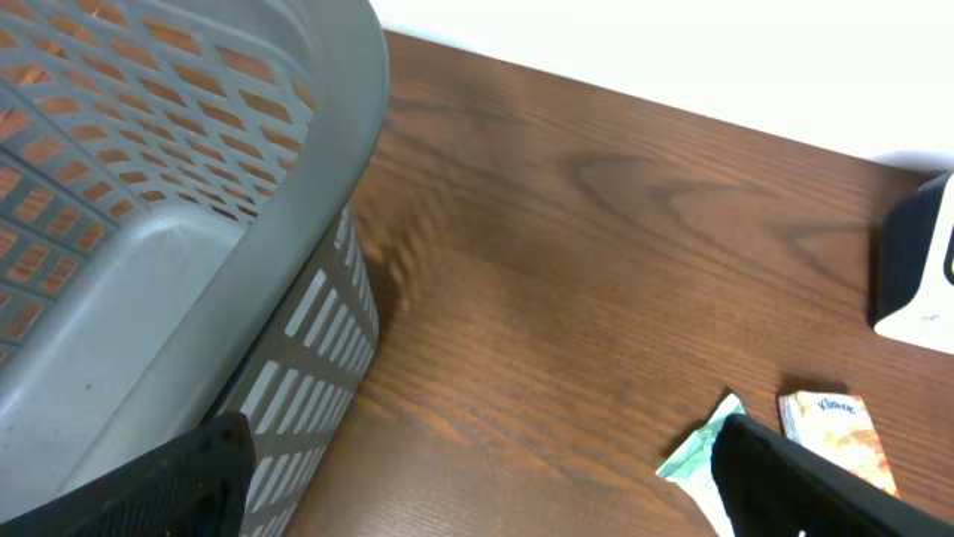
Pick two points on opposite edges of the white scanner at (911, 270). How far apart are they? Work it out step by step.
Real size: about 12.3 cm
Edge pixels: (911, 196), (911, 343)
Size in pixels = 343 - 196 = 147 px
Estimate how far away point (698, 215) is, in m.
0.432
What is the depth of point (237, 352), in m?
0.126
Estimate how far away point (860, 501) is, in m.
0.062
